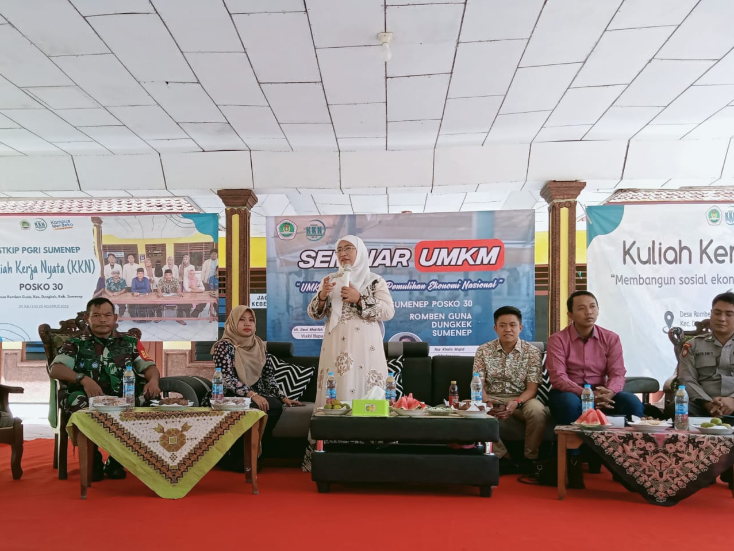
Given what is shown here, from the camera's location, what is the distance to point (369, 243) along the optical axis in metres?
6.38

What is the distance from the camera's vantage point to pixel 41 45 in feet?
13.0

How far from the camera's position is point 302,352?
6362mm

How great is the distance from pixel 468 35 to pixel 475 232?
2.54 meters

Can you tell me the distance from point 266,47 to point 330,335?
1.77 m

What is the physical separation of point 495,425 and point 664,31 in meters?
2.38

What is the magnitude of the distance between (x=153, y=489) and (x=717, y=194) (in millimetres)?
6157

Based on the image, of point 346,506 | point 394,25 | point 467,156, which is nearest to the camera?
point 346,506

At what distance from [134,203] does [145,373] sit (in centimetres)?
392

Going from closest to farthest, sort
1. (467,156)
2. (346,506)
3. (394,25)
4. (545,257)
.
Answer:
(346,506), (394,25), (467,156), (545,257)

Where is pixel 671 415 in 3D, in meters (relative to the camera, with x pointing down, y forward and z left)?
(0.84, 4.27, -1.83)

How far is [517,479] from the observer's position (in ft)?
13.1

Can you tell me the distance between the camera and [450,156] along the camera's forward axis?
623 cm

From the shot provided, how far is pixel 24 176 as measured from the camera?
252 inches

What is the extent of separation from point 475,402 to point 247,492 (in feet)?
4.23

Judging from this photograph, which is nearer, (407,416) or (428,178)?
(407,416)

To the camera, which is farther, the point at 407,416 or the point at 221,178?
the point at 221,178

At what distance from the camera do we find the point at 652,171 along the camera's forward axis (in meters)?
6.11

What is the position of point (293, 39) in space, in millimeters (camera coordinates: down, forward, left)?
(-1367, 4012, 428)

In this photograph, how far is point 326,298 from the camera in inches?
171

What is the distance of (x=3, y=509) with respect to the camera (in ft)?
10.2

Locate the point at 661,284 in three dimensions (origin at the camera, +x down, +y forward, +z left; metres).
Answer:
(0.08, 6.33, -2.63)

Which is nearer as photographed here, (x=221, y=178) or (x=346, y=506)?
(x=346, y=506)
